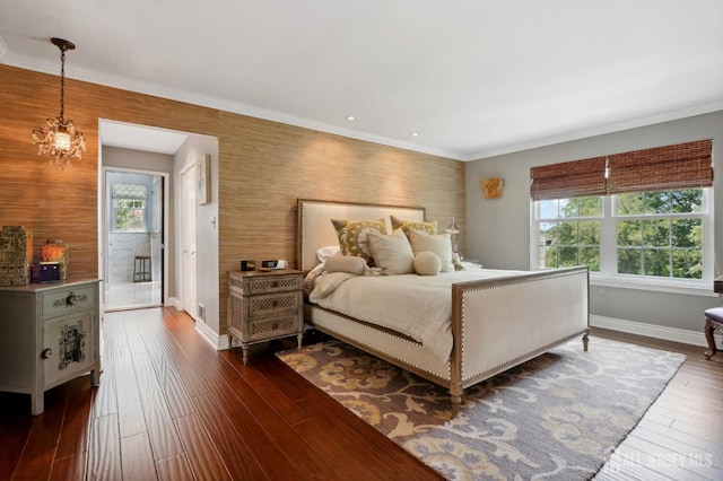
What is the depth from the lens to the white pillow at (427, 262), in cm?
337.9
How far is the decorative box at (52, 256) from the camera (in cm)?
245.5
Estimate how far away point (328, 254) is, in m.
3.908
